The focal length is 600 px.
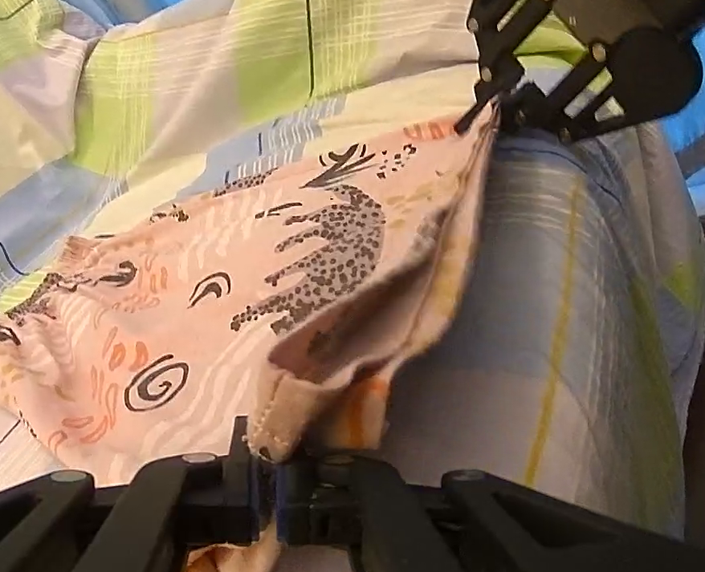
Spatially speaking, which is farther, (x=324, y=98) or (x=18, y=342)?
(x=324, y=98)

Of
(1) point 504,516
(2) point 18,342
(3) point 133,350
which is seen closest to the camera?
(1) point 504,516

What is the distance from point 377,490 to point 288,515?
0.017m

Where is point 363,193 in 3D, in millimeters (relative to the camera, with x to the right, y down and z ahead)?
(6, -49, 323)

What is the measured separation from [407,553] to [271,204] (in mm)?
306

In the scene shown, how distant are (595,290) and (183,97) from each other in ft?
1.676

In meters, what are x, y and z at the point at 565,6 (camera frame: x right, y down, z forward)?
(0.108, -0.135, 0.263)

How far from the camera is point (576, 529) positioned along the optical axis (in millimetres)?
82

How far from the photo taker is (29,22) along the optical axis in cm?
65.4

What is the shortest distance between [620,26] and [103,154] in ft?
2.004

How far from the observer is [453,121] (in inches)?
14.48

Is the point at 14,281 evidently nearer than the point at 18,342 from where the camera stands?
No

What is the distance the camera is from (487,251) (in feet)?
0.873

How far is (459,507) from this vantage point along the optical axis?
3.50 inches

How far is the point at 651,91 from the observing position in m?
0.253

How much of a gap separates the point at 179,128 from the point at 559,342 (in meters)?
0.516

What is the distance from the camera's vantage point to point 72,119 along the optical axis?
26.43 inches

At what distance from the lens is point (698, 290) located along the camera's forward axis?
1.739 feet

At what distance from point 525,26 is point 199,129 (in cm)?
41.8

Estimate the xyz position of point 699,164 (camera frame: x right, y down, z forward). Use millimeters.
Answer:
(525, -180, 790)

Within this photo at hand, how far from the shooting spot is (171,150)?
2.071 ft

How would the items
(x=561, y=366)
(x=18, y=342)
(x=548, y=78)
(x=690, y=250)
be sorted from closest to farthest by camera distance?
(x=561, y=366), (x=18, y=342), (x=548, y=78), (x=690, y=250)

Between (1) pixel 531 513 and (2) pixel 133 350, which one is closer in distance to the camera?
(1) pixel 531 513
